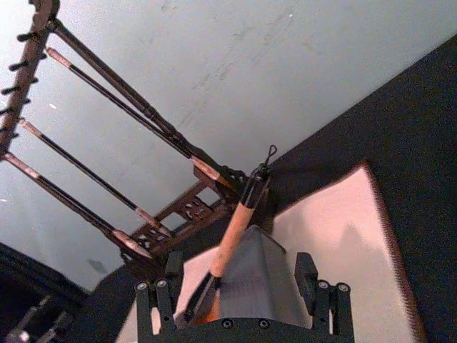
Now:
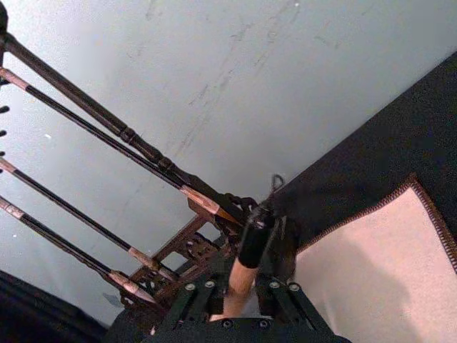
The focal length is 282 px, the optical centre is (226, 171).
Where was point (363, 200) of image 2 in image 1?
[329, 177]
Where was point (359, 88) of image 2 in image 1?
[334, 88]
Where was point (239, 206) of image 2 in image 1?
[233, 176]
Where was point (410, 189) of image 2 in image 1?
[362, 168]
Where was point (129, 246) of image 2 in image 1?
[136, 206]
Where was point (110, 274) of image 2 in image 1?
[113, 231]
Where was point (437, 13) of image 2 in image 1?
[396, 37]
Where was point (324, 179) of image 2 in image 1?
[300, 160]
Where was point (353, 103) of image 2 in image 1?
[329, 100]
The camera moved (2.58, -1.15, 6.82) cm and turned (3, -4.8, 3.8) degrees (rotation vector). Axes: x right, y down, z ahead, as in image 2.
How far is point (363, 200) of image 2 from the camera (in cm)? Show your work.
In image 1: (329, 177)
Lens distortion: small
Without the rotation = (329, 177) rotated by (-3, 4.8, -3.8) degrees = (358, 184)
Shift in y = 184 − 200 = -16 px
Pixels from centre = 184 − 171 = 13 px
Depth = (focal length × move down − pixels from centre × move ahead) ÷ shift = (282 × (-1.15) − 13 × 6.82) ÷ (-16) = (-324.3 − 88.66) ÷ (-16) = -412.96 ÷ (-16) = 25.8 cm
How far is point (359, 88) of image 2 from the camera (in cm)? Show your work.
In image 1: (334, 88)
Lens distortion: small
Without the rotation = (334, 88) rotated by (-3, 4.8, -3.8) degrees = (355, 93)
Shift in y = 93 − 88 = 5 px, too small to triangulate
Depth by eye ≈ 32.7 cm
